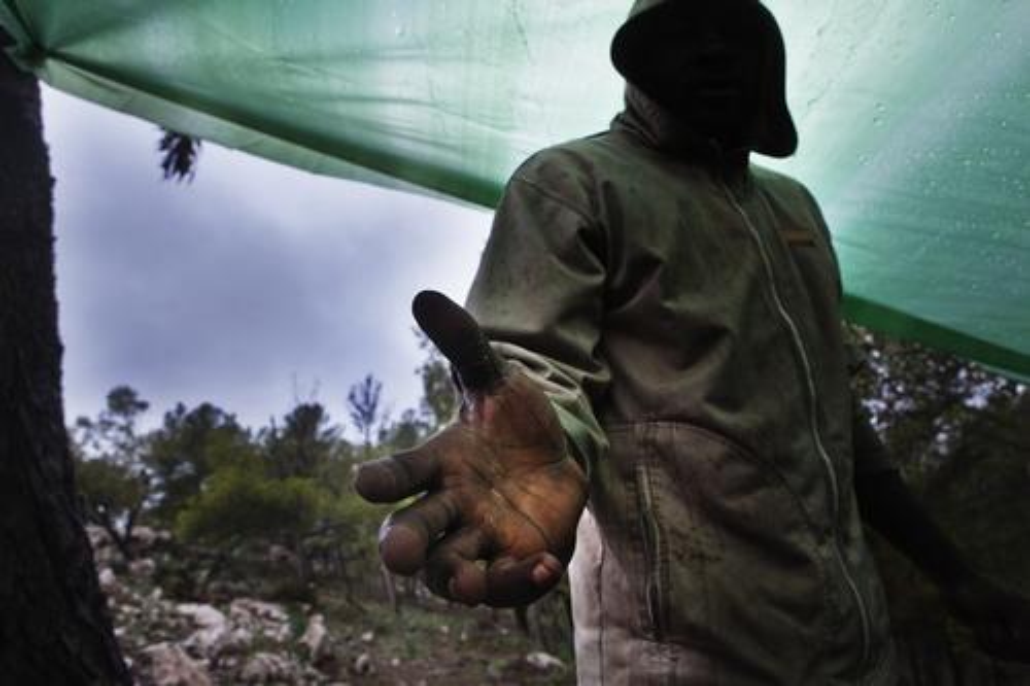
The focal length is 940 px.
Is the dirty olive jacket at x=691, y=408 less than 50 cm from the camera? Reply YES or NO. NO
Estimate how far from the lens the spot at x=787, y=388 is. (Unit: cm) 104.5 cm
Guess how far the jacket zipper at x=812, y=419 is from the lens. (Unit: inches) 41.3 in
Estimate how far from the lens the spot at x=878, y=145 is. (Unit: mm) 1545 mm
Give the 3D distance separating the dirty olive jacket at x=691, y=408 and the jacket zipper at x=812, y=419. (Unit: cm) 17.0 cm
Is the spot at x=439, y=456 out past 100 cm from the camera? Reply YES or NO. NO
